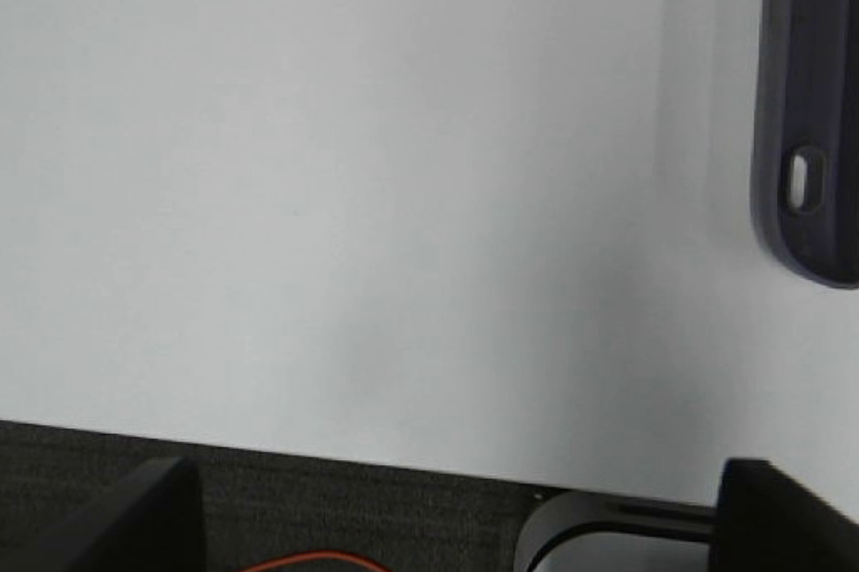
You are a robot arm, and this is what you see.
How should I move — left/right, up/down — so the gripper aims at the dustpan?
Correction is 11.5 cm right and 3.7 cm up.

how far forward along the approach axis is the dustpan relative to the finger tips
About 16.7 cm.

